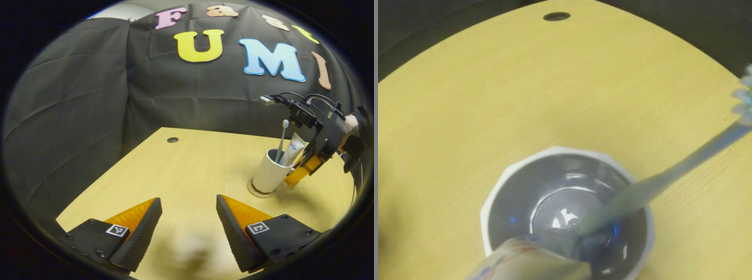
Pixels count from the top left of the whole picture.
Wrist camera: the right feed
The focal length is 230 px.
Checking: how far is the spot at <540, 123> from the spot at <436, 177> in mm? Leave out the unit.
141
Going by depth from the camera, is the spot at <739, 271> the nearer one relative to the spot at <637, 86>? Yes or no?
Yes
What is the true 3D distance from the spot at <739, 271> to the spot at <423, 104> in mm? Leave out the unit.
479
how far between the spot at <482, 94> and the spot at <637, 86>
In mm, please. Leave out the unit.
206
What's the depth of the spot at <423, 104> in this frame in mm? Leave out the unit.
308
